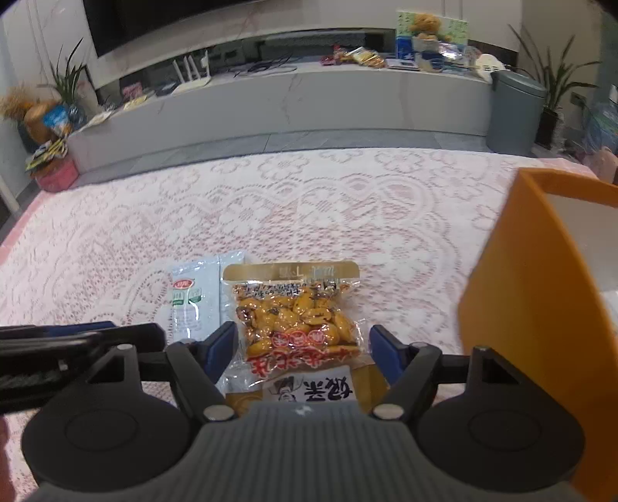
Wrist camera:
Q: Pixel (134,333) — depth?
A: 11.8 cm
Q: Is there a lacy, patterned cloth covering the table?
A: Yes, a lacy, patterned cloth covers the table.
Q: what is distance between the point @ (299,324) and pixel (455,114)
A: 139.0 cm
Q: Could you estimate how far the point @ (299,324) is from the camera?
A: 13.4 cm
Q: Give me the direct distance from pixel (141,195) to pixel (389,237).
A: 30.4 cm
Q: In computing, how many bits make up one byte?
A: Eight bits
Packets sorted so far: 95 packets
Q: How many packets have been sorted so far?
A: So far, 95 packets have been sorted.
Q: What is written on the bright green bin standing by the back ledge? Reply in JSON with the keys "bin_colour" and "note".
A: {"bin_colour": "grey", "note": "The bin by the back ledge is grey, not bright green, and no writing can be seen on it."}
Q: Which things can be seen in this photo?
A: In view are a black gripper, a clear packet of golden-brown snacks, a pale packet, a lace tablecloth, an orange-brown box, a grey bin, potted plants and a white router with antennas.
